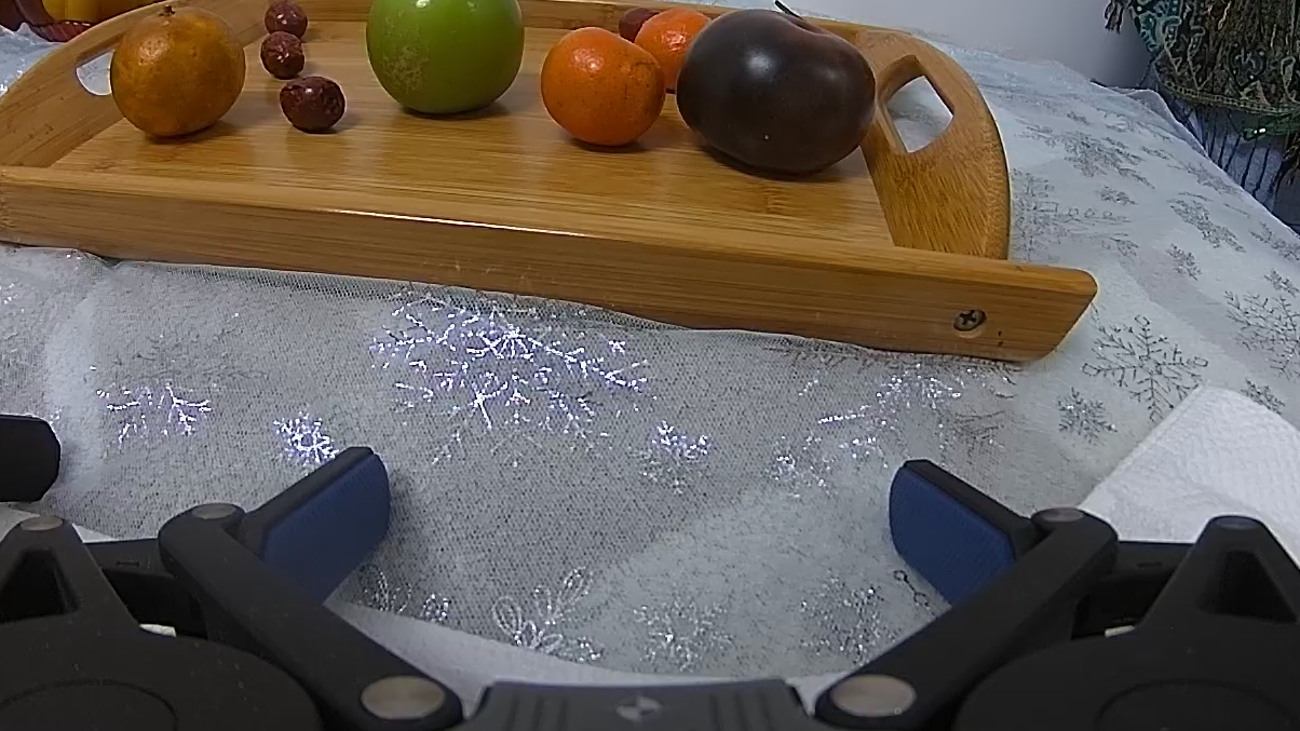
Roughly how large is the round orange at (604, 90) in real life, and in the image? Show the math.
Physical size ≈ 4.1 cm
Endpoints: (546, 57), (655, 119)
Size in the image = √((655 - 546)² + (119 - 57)²) = 125 px
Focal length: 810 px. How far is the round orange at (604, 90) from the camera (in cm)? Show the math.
Distance = focal length × physical size / size in the image = 810 × 4.1 / 125 = 26.6 cm
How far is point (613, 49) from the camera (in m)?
0.250
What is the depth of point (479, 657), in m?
0.119
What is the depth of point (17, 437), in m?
0.128
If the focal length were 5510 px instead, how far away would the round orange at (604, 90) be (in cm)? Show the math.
Distance = focal length × physical size / size in the image = 5510 × 4.1 / 125 = 180.7 cm
